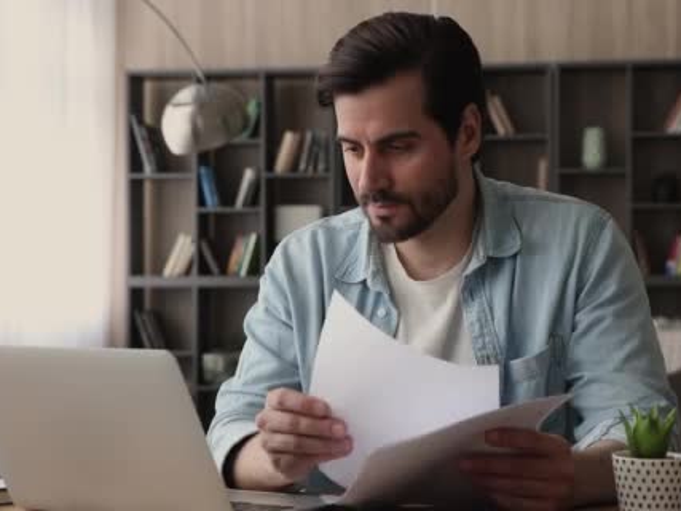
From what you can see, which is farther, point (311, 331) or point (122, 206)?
point (122, 206)

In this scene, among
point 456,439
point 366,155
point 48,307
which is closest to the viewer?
point 456,439

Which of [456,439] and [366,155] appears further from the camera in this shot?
[366,155]

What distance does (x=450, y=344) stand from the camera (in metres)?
2.09

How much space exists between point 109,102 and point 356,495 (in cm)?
525

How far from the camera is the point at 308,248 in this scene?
216 cm

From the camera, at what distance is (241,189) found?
6470mm

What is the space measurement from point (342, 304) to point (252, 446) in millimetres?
335

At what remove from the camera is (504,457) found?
5.05ft

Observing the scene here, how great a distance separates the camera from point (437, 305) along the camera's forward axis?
83.3 inches

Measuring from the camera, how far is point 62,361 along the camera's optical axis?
1.52 m

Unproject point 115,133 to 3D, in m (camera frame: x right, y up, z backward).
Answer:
(-1.13, 0.61, -6.71)

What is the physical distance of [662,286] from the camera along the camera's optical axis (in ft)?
20.2

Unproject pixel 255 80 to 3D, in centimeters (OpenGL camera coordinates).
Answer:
(-42, 87, -663)

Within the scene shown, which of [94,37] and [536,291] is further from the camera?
[94,37]

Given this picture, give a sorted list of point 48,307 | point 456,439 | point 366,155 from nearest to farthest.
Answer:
point 456,439
point 366,155
point 48,307

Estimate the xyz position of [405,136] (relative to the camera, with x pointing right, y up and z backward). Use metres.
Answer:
(0.10, 0.18, -2.03)

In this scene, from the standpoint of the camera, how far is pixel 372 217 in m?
2.04

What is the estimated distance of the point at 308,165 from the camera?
640cm

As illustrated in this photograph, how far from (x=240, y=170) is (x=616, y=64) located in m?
1.91

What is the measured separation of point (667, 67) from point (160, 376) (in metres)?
5.18

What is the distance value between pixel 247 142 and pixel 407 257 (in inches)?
170

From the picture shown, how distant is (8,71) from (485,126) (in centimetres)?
393
